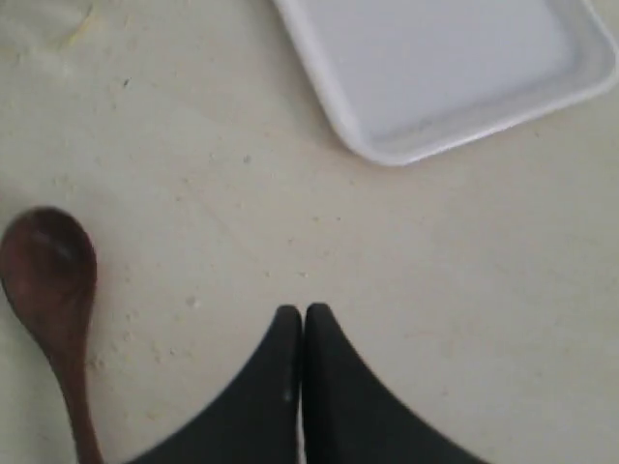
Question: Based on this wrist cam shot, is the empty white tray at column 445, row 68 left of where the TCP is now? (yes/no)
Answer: No

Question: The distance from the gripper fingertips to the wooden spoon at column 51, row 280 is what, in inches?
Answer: Around 5.6 inches

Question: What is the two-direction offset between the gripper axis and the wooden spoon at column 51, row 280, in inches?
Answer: Left 4.3 inches, down 1.2 inches

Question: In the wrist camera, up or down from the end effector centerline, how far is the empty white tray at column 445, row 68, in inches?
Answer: Up 2.0 inches

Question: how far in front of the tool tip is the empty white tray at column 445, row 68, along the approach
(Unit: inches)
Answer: Around 8.1 inches

